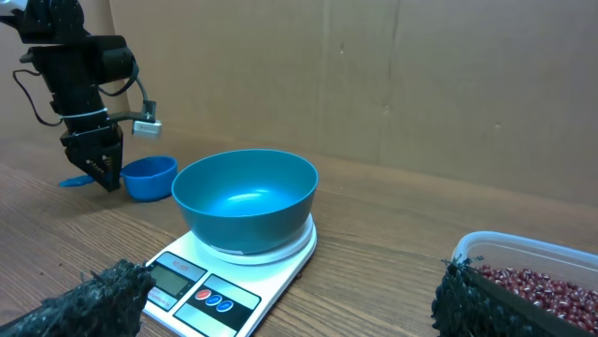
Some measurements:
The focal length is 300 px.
Which way should the camera turn, left or right, for the white scale at pixel column 202, row 280 to leave the frame before whatever is at the centre of the current view does?
Answer:
right
With x growing to the right, is centre_x minus the white scale at pixel column 202, row 280's x less than zero?
Answer:
no
